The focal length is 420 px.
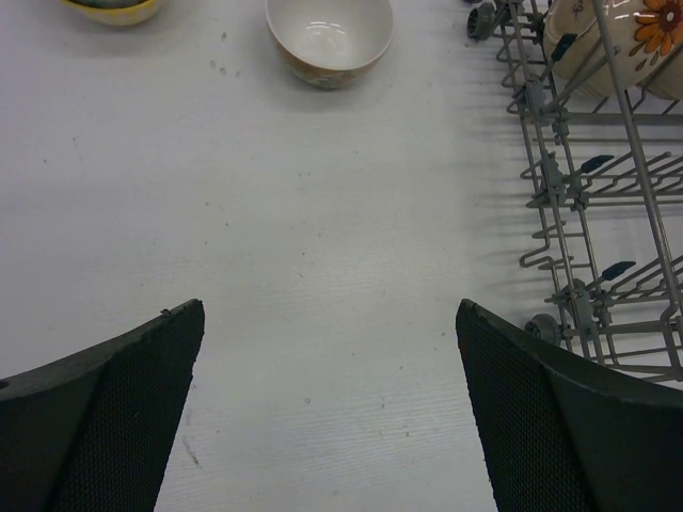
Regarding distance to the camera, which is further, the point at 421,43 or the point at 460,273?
the point at 421,43

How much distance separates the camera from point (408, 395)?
36.2cm

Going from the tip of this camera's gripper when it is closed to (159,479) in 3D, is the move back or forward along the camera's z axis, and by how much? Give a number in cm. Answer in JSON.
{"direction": "back", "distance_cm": 3.1}

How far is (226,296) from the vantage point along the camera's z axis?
0.35 meters

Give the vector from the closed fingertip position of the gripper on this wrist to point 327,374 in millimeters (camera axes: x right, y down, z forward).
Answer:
(-10, 74, 205)

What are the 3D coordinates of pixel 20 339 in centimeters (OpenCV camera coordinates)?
(-25.1, 6.2, 31.5)

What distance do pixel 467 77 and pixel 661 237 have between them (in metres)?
0.27

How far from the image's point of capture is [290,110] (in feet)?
1.29

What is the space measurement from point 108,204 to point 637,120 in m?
0.53

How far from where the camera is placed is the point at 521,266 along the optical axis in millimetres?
407

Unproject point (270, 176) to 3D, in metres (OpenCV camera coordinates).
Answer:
(-0.071, -0.075, 0.378)

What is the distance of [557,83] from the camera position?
0.41 metres

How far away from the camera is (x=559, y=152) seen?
434mm

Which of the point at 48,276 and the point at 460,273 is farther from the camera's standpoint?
the point at 460,273

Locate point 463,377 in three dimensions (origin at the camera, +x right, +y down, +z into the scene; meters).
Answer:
(0.104, 0.106, 0.374)

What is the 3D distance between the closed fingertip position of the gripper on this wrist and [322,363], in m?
0.22

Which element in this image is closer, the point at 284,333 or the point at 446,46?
the point at 284,333

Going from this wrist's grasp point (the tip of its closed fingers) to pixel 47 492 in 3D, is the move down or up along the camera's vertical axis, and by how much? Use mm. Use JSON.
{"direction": "down", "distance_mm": 18}

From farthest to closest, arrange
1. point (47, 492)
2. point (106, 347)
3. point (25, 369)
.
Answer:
1. point (25, 369)
2. point (106, 347)
3. point (47, 492)

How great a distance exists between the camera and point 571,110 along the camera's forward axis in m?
0.43

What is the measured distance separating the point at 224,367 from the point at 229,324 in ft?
0.11

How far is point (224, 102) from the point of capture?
15.10 inches

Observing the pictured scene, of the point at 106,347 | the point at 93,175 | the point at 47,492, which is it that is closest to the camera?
the point at 47,492

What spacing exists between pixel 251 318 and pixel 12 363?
179 mm

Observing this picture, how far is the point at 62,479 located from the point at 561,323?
1.367ft

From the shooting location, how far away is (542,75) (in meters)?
0.36

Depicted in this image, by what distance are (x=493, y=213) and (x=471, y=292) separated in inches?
3.34
